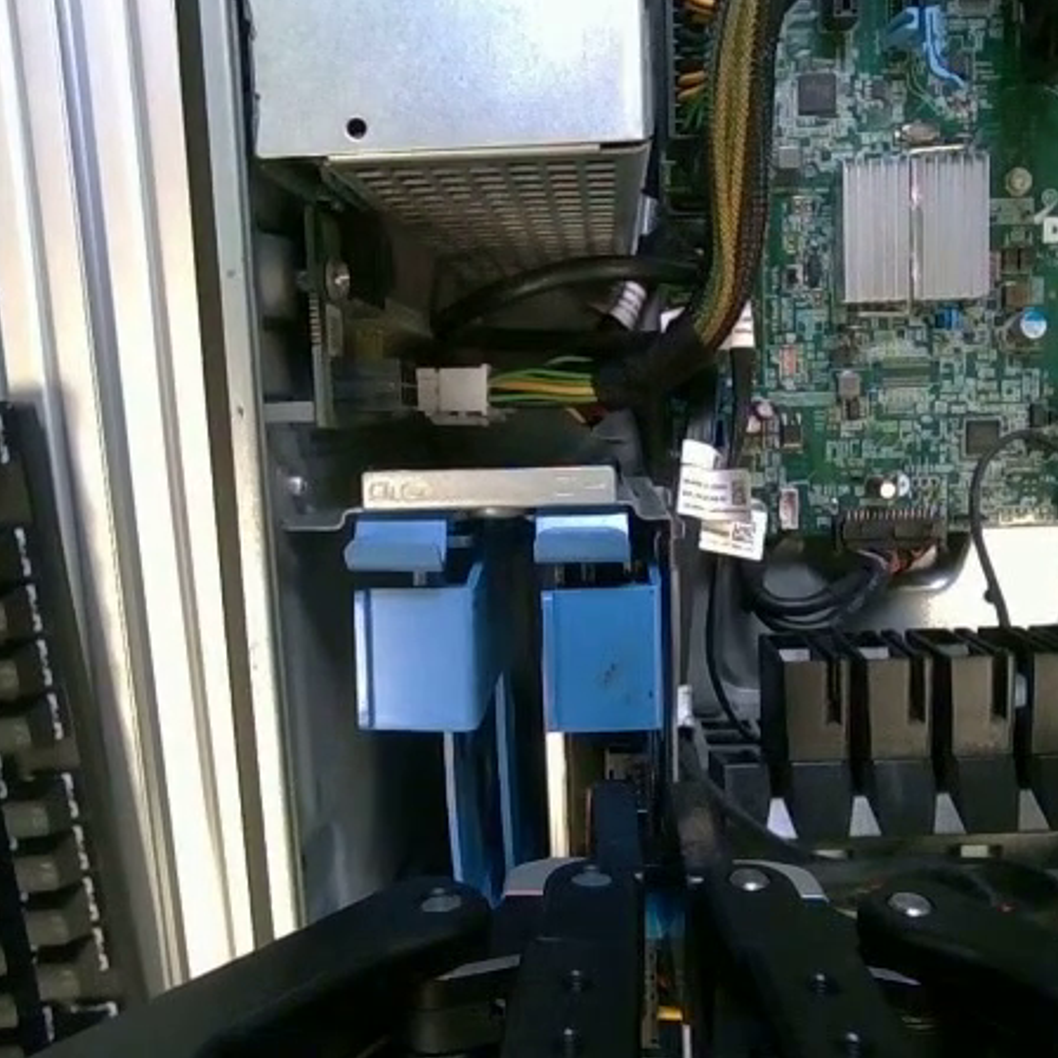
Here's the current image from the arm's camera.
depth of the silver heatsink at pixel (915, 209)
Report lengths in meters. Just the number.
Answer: 0.281
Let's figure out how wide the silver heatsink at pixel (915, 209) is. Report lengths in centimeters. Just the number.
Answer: 4.4
